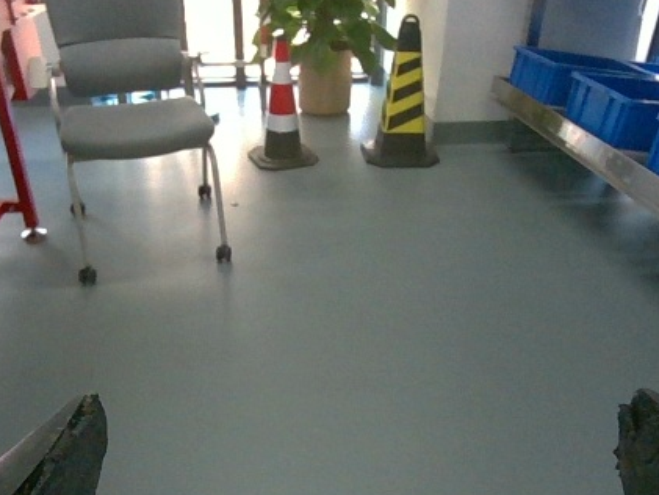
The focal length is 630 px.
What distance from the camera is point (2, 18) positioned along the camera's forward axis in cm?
197.5

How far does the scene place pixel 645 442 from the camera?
0.092 meters

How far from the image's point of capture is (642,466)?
0.303 ft

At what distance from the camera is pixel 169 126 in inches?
75.67

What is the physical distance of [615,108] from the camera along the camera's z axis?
2.111m

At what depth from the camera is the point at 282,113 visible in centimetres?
275.1
